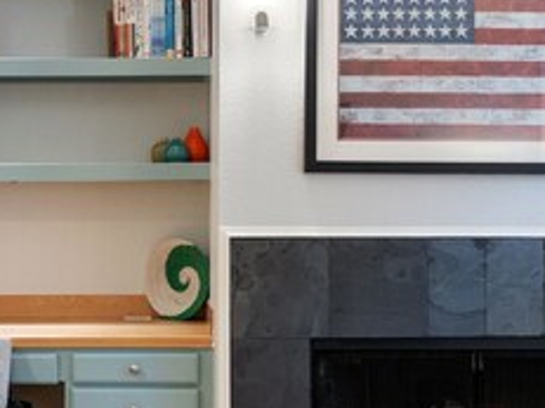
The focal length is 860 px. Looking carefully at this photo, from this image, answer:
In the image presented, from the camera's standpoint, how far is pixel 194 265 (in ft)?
10.8

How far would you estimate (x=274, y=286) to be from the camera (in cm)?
274

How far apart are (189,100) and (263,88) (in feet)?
2.33

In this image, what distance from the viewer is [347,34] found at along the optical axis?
2.80 m

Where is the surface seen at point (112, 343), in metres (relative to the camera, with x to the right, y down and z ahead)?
(-0.54, 0.46, 2.83)

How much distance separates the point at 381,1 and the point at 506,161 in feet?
2.11

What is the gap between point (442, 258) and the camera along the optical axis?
9.17 feet

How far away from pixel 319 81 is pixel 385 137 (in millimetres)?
276

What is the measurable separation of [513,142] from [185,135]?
1.20 m

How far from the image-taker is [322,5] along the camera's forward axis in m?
2.79

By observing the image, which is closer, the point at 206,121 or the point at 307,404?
the point at 307,404

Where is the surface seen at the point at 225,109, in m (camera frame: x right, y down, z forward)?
(-0.16, -0.30, 2.77)

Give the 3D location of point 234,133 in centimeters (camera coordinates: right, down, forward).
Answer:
(-13, -22, 277)

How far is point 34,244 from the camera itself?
3.35 m

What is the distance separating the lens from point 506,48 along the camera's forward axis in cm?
285

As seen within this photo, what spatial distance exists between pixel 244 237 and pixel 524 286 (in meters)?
0.90

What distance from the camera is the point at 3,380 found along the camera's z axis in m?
2.63

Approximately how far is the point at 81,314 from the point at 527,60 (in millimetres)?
1855

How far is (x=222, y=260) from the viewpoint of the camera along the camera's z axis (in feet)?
9.03
